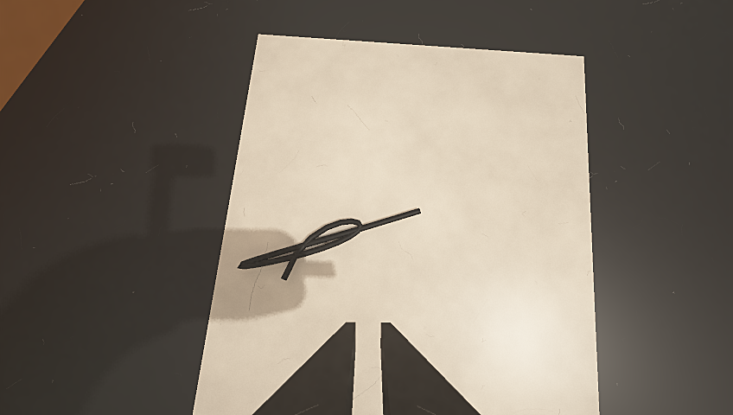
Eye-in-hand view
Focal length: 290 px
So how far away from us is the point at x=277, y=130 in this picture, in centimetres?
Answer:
About 26.6 cm from the camera.
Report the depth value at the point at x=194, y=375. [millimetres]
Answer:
Its depth is about 233 mm.
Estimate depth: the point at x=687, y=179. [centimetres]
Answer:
I'd estimate 25.4 cm.
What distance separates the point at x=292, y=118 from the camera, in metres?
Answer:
Depth: 0.268 m.
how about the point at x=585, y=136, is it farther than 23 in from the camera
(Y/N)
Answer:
N
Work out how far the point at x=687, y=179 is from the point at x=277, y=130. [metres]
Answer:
The distance is about 0.372 m.
